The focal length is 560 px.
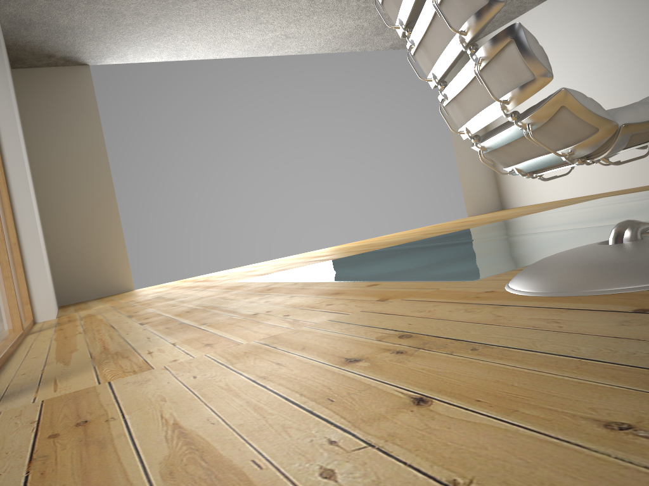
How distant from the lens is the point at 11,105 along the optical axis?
12.3ft

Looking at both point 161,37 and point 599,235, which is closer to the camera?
point 599,235

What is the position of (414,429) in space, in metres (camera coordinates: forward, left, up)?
(0.59, -0.09, -0.21)

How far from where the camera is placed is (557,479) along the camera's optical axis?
0.43m

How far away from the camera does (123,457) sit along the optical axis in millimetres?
687

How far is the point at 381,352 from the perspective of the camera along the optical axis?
37.7 inches

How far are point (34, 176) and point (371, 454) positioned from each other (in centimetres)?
597

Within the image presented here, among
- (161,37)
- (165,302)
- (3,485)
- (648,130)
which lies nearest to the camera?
(3,485)

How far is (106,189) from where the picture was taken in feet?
19.5

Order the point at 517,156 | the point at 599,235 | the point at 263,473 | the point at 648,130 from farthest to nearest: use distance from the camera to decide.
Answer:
the point at 599,235 → the point at 517,156 → the point at 648,130 → the point at 263,473

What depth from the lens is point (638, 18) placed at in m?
5.92

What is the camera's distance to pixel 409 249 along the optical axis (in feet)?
11.4

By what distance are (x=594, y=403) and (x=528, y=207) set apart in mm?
6800

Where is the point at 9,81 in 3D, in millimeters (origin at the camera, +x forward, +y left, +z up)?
(3895, 2186, 1002)

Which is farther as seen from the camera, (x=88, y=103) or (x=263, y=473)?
(x=88, y=103)

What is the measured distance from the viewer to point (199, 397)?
90cm

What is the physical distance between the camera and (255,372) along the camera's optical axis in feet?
3.28

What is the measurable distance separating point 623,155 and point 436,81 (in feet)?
19.2

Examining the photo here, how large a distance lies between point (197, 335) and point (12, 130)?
2.90 metres

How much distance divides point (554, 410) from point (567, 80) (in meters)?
7.11

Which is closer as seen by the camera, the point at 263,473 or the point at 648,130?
the point at 263,473

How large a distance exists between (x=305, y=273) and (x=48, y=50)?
3869 millimetres

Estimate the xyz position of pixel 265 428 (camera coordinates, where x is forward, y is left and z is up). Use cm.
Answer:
(69, 7, -25)
